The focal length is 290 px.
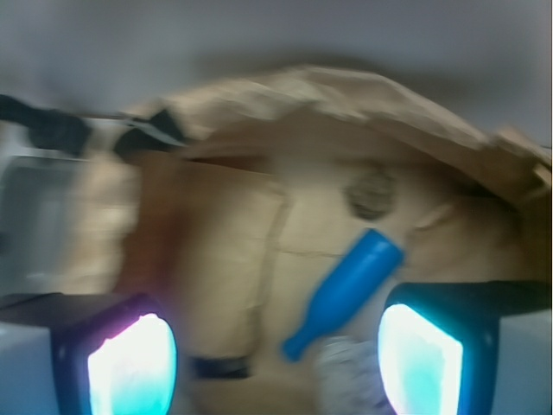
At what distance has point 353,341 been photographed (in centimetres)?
18.9

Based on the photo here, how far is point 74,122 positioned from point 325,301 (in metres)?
0.277

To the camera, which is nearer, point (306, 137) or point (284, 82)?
point (284, 82)

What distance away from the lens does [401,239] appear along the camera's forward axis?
19.9 cm

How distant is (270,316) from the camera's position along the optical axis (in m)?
0.214

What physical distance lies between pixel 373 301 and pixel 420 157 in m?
0.106

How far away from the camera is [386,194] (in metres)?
0.202

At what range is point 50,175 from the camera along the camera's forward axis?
30.8 centimetres

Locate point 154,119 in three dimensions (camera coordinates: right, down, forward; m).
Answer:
(-0.050, -0.042, 0.130)

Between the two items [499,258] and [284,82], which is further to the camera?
[499,258]

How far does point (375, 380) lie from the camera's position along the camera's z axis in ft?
0.557

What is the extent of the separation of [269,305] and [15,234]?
1.032 feet

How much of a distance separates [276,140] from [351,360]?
15.9 centimetres

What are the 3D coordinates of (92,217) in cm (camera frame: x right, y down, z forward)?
(-8.0, 0.3, 13.1)

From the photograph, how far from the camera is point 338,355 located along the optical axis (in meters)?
0.182

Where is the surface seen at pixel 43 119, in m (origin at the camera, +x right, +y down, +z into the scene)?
(-0.201, -0.084, 0.246)

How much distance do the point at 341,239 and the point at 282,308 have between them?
0.222 feet

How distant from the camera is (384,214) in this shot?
20.2cm

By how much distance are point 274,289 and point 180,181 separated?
11.4 centimetres

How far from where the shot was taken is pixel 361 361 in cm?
17.7

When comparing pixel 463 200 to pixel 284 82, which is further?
pixel 463 200
